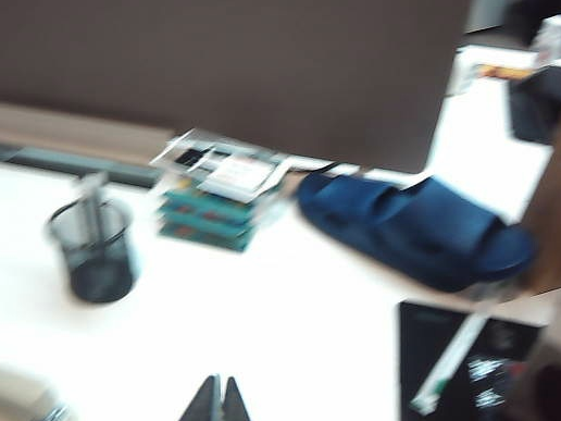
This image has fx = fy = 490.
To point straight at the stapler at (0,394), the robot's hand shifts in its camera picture down.
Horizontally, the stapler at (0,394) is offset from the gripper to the left.
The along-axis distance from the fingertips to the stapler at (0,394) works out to 216 mm.
